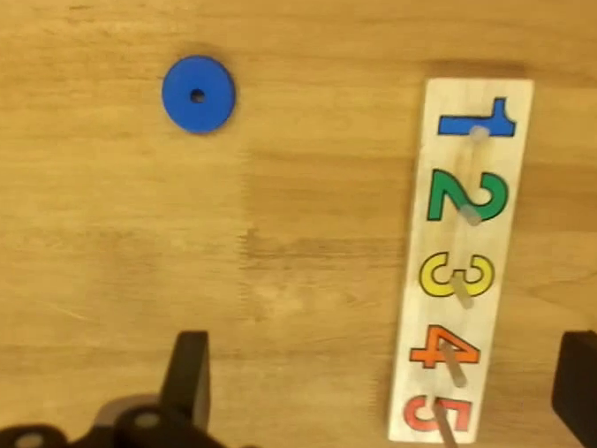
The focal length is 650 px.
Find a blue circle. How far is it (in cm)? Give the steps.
Pixel: (196, 82)
Endpoints: (198, 56), (198, 132)
Span in the image = 132 - 56 = 76 px
True span ~ 3.8 cm
Distance = focal length * true span / span in the image = 650 * 3.8 / 76 = 32.5 cm
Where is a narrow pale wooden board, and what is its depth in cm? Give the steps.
Pixel: (448, 239)
Endpoints: (433, 442), (480, 79)
Span in the image = sqrt((480 - 433)**2 + (442 - 79)**2) = 366 px
True span ~ 21.6 cm
Distance = focal length * true span / span in the image = 650 * 21.6 / 366 = 38.4 cm
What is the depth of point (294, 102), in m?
0.339
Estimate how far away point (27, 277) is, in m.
0.383
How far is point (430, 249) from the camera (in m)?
0.360
